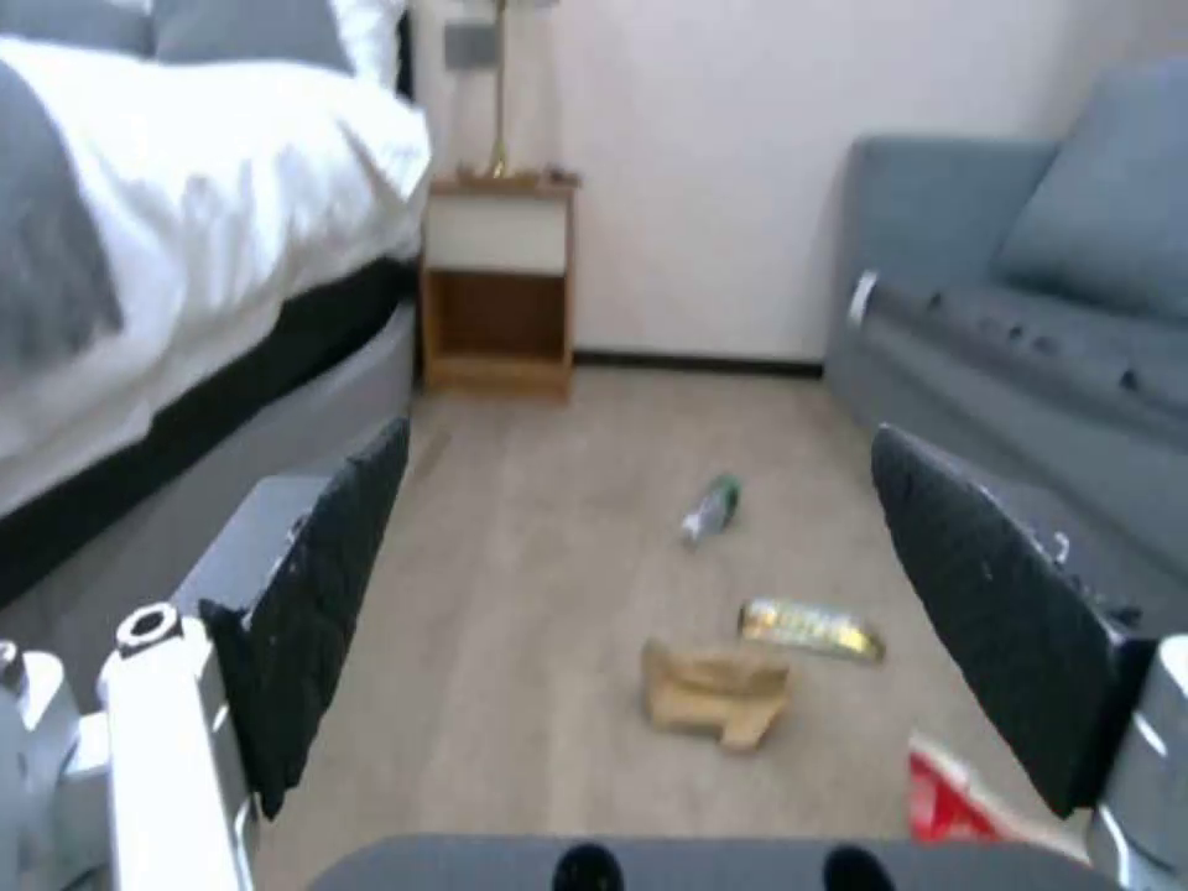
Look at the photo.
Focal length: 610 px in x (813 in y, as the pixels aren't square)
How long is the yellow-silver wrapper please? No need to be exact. 210 millimeters
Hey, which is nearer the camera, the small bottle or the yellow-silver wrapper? the yellow-silver wrapper
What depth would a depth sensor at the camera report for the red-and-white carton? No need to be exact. 603 millimeters
